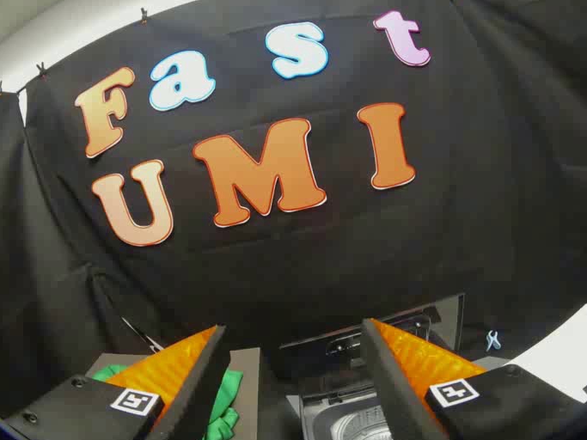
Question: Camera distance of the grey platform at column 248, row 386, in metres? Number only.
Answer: 0.371

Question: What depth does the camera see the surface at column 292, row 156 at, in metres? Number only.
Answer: 0.825

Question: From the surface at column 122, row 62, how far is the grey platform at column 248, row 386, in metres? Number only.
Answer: 1.128

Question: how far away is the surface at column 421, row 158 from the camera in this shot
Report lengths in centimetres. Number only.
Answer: 85.2

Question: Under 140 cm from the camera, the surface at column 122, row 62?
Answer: Yes.

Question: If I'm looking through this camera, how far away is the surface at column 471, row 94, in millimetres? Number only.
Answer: 796

